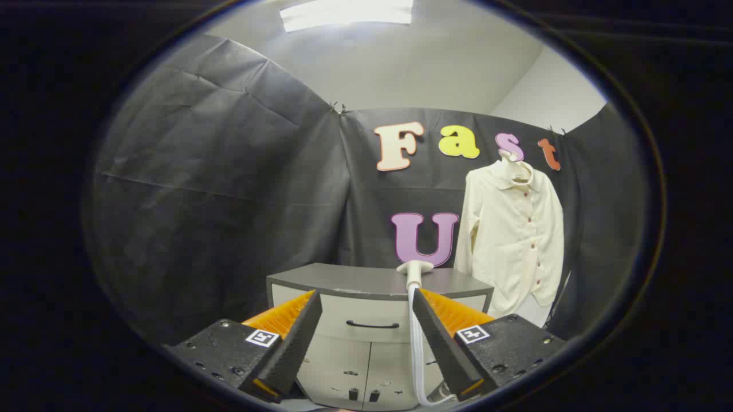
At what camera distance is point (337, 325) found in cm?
33.7

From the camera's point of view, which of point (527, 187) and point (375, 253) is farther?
point (375, 253)

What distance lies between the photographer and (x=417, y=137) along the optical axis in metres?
0.924

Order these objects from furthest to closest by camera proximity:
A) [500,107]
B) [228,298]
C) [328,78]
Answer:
[500,107], [328,78], [228,298]

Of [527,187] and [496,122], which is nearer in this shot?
[527,187]

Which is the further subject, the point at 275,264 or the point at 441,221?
the point at 441,221

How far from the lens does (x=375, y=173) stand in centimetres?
92.6

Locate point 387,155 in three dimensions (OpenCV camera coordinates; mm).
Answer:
(85, -345, 924)

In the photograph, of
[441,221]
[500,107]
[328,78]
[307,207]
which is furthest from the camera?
[500,107]

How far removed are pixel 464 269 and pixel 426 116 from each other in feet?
3.212

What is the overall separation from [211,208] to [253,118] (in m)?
0.376

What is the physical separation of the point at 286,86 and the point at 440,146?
2.775 ft

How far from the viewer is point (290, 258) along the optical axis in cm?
60.2

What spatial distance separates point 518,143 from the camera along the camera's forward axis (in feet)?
2.730

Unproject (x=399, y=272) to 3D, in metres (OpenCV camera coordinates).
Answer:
(0.087, 0.205, 0.542)

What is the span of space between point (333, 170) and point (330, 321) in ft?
2.352

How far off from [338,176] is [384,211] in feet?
0.957

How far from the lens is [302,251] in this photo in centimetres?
64.1

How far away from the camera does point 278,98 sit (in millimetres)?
554

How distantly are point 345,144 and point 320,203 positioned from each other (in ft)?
1.491

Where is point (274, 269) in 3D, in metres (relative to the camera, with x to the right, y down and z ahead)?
(-0.324, 0.217, 0.547)

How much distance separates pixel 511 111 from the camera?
61.04 inches

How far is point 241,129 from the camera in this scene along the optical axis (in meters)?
0.440
